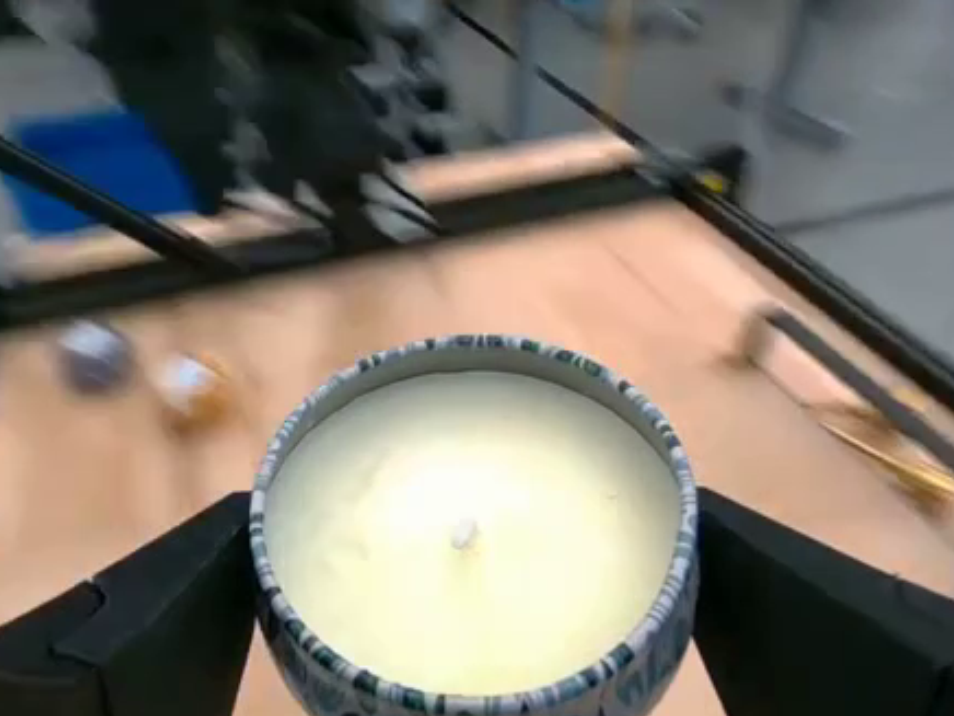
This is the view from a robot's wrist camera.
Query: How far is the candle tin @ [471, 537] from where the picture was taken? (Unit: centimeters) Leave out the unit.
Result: 9.8
